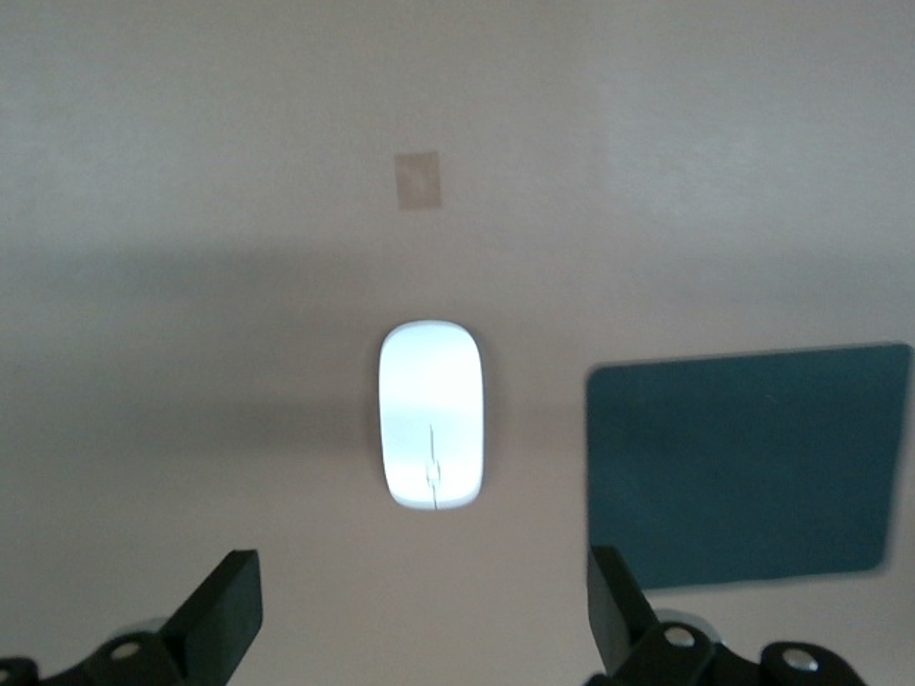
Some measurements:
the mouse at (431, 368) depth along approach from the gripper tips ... 0.159 m
